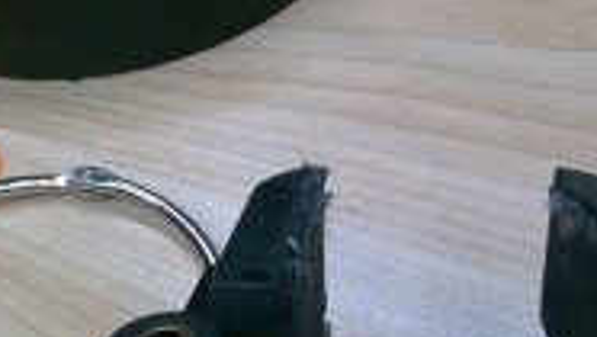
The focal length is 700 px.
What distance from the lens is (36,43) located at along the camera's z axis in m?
0.18

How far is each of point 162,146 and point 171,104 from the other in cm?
1.3

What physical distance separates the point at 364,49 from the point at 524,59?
41mm

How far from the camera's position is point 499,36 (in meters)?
0.18

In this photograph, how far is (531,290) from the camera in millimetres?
132

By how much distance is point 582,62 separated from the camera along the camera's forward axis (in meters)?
0.17

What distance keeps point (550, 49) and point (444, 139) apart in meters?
0.04

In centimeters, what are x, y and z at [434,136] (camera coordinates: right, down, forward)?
(3.2, -0.7, 16.0)

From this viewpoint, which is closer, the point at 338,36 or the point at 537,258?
the point at 537,258

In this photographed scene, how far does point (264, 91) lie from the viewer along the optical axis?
0.18m

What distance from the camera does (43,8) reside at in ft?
0.55

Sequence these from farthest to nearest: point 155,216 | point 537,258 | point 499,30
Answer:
point 499,30, point 155,216, point 537,258

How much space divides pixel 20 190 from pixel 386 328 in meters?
0.09

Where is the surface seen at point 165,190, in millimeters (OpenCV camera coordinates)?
(-29, 5, 162)

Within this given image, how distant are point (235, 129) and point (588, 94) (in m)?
0.09

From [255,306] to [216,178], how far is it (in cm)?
9.2

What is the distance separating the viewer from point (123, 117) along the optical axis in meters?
0.18

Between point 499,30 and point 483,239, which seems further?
point 499,30

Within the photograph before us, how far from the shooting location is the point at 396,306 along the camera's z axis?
13.5cm

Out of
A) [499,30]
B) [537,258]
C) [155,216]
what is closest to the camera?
[537,258]

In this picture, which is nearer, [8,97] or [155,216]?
[155,216]

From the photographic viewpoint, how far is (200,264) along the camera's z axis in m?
0.15

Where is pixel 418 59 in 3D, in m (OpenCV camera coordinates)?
(0.031, -0.028, 0.176)
